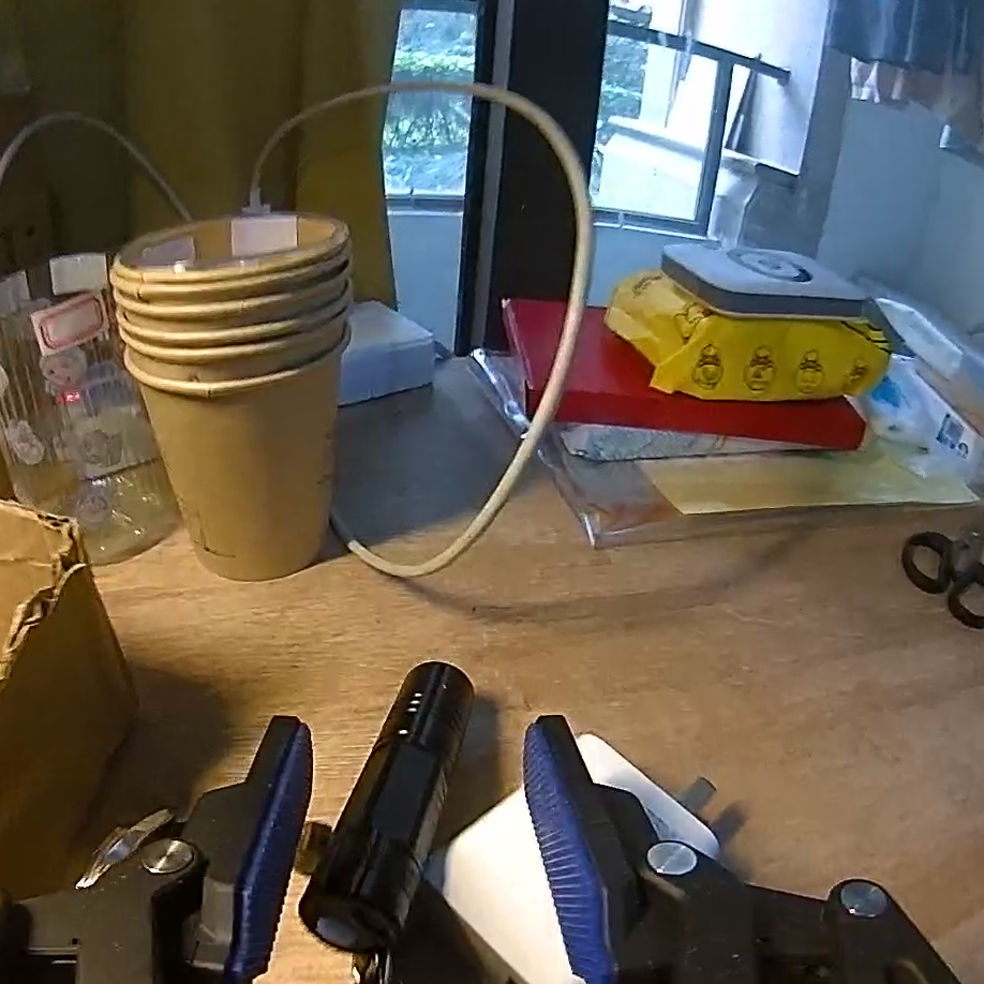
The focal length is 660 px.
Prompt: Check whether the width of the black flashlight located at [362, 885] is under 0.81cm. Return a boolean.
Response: False

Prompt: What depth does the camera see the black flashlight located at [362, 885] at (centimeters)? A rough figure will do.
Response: 11cm

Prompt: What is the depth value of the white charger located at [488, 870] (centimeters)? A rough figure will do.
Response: 13cm

